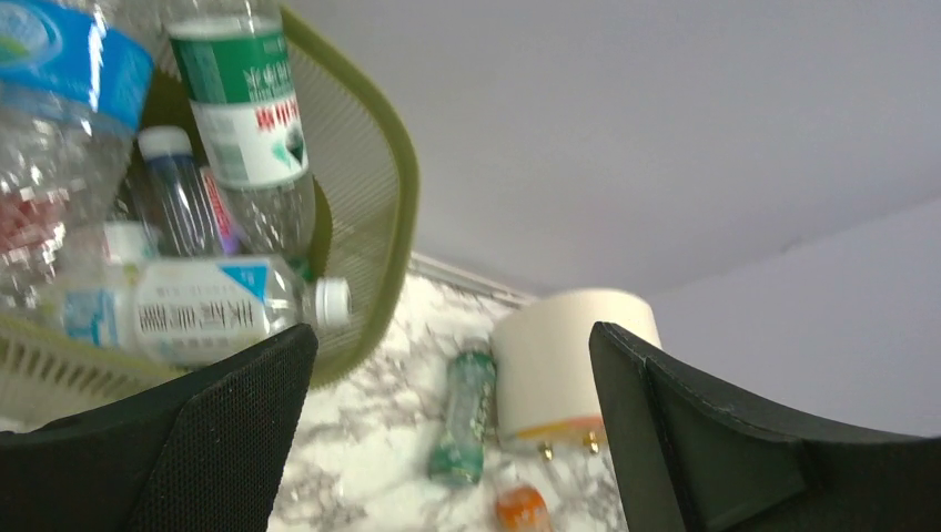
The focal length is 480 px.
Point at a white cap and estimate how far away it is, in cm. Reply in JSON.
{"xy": [331, 298], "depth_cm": 28.2}
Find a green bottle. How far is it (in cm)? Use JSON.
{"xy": [455, 466], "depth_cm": 58.3}
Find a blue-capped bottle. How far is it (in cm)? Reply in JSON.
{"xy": [77, 44], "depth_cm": 20.7}
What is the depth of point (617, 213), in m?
0.692
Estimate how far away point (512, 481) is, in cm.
71.6
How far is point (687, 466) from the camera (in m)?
0.086
